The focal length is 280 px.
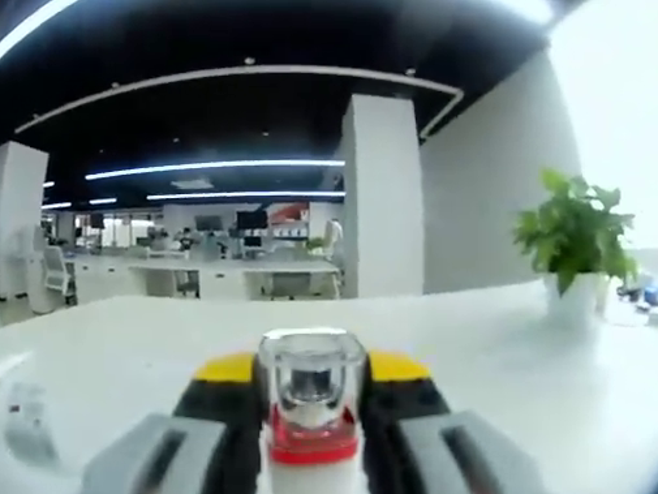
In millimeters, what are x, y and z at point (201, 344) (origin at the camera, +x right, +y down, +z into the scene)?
(-254, 201, 486)

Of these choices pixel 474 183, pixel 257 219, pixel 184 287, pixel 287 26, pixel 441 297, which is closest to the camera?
pixel 441 297

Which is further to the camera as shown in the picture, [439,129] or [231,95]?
[439,129]

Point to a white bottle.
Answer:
(312, 481)

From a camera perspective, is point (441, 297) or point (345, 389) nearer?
point (345, 389)

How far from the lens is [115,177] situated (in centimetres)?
409.0

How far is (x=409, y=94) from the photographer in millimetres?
2693

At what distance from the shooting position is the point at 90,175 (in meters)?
3.858

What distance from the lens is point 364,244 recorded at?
2643mm

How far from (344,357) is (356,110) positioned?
2.955 meters

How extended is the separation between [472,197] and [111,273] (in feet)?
12.514

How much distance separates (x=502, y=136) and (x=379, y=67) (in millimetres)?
1374

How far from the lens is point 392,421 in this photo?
0.067 metres

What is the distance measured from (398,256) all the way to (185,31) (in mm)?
2908

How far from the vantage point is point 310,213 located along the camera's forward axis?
17.162ft

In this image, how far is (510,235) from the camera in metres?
2.098

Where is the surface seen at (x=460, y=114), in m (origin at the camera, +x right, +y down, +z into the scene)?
(1.601, -1.557, 2.726)

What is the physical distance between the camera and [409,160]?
2688mm

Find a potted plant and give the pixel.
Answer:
(575,240)
